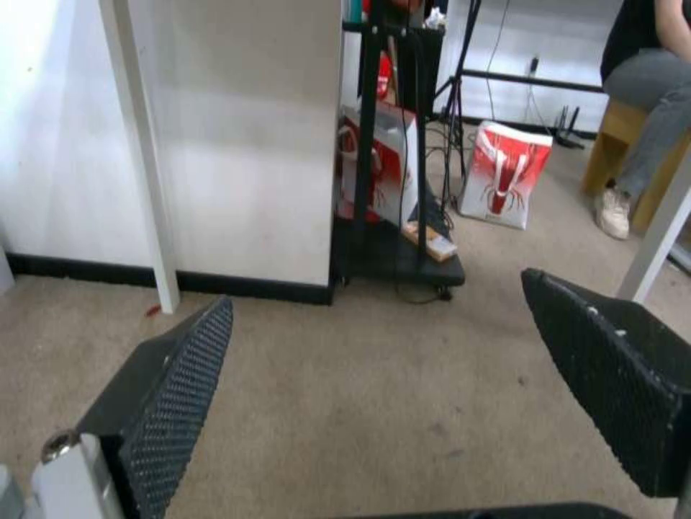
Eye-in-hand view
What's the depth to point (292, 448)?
The camera is 70.9 cm from point (292, 448).
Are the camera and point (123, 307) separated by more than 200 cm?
No
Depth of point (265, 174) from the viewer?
That's 88.7 cm.
